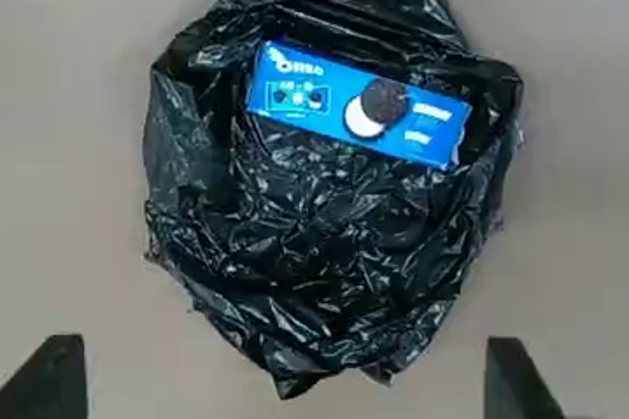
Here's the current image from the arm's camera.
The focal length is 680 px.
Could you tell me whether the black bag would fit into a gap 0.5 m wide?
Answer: yes
